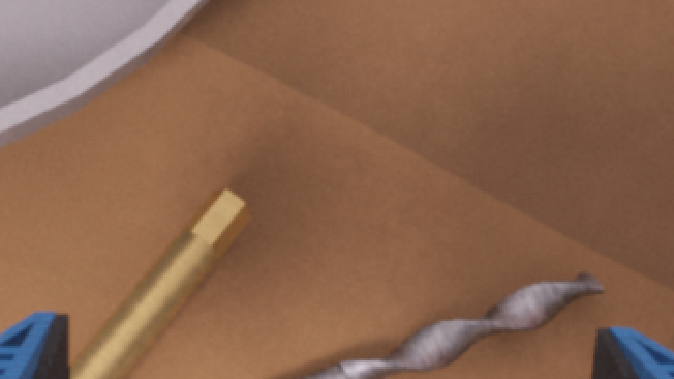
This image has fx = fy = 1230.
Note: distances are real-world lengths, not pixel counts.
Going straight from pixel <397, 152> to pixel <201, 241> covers 0.045 m.
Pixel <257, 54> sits 0.228 m from the camera.
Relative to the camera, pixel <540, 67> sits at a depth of 0.238 m.
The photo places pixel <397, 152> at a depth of 0.226 m.
